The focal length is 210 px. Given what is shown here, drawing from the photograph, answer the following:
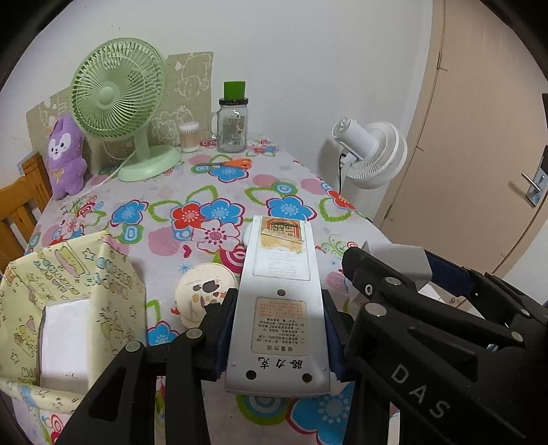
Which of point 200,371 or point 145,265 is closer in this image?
point 200,371

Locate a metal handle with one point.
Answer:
(533,185)

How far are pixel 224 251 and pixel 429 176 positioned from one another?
116.2 centimetres

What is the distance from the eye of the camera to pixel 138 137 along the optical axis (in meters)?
0.368

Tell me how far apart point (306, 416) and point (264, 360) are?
5.25 inches

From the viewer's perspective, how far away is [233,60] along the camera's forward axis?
0.427 metres

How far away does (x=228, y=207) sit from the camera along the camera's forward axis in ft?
1.113

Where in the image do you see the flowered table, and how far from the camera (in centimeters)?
(219,192), 36.9 centimeters

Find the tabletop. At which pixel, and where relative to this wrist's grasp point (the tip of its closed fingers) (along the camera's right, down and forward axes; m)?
[301,171], offset (0.058, -0.187, 0.326)

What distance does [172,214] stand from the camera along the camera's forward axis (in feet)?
1.036

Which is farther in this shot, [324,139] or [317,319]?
[324,139]

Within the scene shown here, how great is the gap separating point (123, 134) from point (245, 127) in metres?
0.291

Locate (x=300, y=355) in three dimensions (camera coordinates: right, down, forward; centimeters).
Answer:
(1.0, 4.9, 8.0)

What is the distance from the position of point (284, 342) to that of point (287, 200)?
12.13 inches

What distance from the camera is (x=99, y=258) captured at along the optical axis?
0.126 meters

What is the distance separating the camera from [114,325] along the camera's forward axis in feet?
0.376

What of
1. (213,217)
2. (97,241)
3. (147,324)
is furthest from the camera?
(213,217)

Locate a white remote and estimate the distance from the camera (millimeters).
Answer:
(279,308), 97 millimeters

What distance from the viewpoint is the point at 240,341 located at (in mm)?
82

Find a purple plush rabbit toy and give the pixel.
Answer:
(65, 157)

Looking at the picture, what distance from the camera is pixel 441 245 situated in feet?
3.060

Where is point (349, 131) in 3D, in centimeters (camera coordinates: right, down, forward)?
(24.0, -35.3, 59.9)

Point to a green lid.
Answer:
(234, 90)
